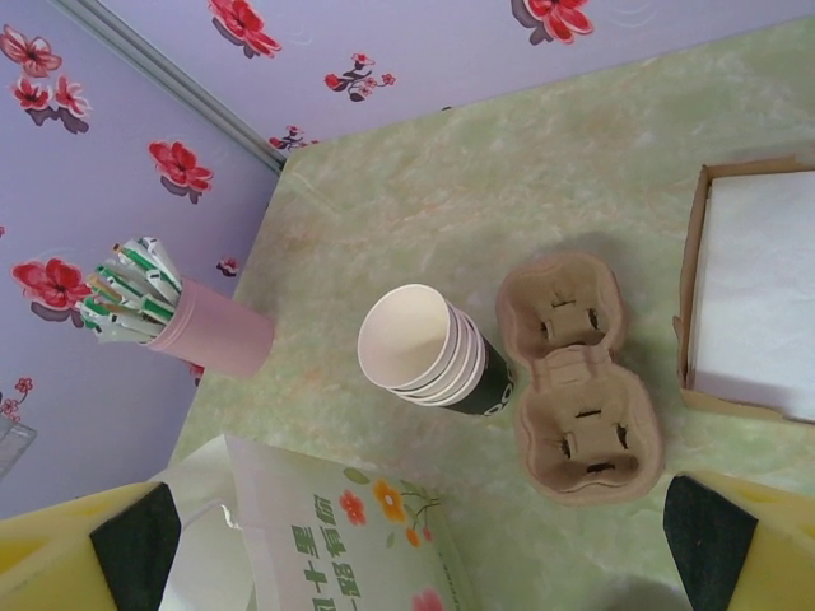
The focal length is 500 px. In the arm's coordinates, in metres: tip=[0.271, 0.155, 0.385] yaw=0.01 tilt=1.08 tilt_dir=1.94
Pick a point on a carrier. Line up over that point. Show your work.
Carrier: pixel (580, 383)
Going straight down, the gripper lands at: (703, 570)
Gap right in the image ≈ -0.045 m
Gap up in the image ≈ 0.135 m
Image right, in the arm's axes = (cos(yaw), sin(yaw)) = (cos(0.01), sin(0.01)) = (1.000, 0.010)
Image up, in the arm's axes = (-sin(yaw), cos(yaw)) = (-0.010, 1.000)
Move = gap right × image right + gap up × image up = -0.045 × (1.000, 0.010) + 0.135 × (-0.010, 1.000) = (-0.046, 0.135) m
Target = tip + move = (0.271, 0.155) + (-0.046, 0.135) = (0.225, 0.290) m
Distance to move = √((-0.046)² + 0.135²) = 0.143 m
Lined up already (within 0.02 m)? 0.143 ≥ 0.02, so no
